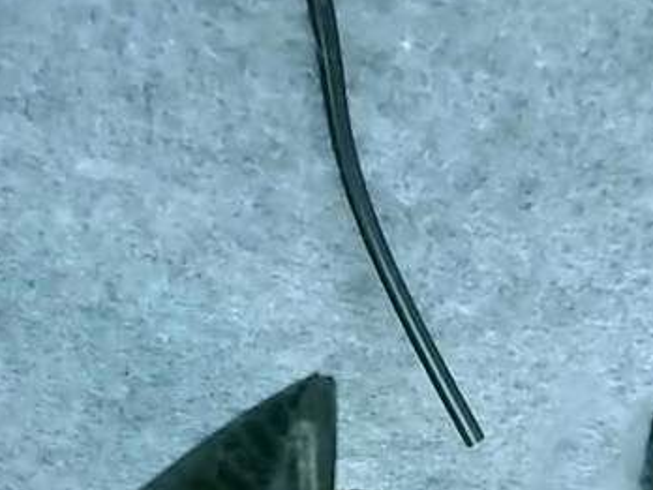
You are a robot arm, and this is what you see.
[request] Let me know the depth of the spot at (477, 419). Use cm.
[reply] 21.5
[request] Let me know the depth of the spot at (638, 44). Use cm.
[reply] 16.4
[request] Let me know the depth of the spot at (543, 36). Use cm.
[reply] 16.6
